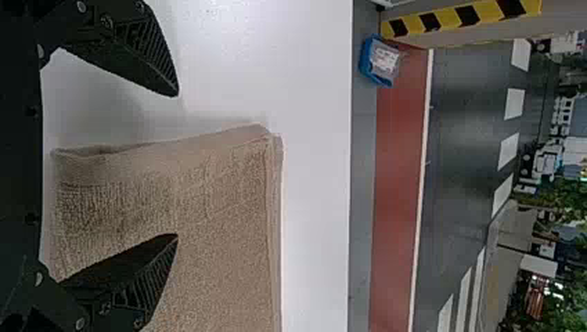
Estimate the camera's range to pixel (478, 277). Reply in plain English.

The z-distance from the camera to pixel (478, 277) is 5.46 metres.

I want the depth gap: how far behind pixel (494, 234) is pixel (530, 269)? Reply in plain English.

The distance from the camera to pixel (530, 269) minus the distance to pixel (494, 234) comes out to 4.03 metres.

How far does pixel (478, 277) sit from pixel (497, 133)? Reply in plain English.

The distance of pixel (497, 133) from pixel (478, 277) is about 2.64 metres.

